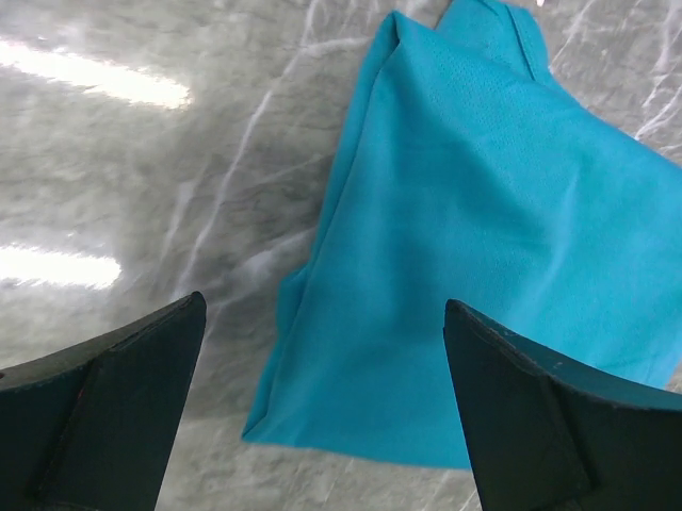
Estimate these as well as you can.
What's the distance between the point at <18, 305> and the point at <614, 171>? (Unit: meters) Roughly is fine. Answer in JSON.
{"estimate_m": 0.26}
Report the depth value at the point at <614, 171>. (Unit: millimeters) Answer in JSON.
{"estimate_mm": 189}
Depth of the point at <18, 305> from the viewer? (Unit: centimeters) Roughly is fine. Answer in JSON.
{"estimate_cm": 16}
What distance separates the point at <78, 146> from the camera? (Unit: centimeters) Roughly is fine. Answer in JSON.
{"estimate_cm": 15}
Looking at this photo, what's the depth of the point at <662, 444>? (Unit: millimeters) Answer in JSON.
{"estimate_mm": 51}
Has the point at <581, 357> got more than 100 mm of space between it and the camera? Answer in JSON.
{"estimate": true}
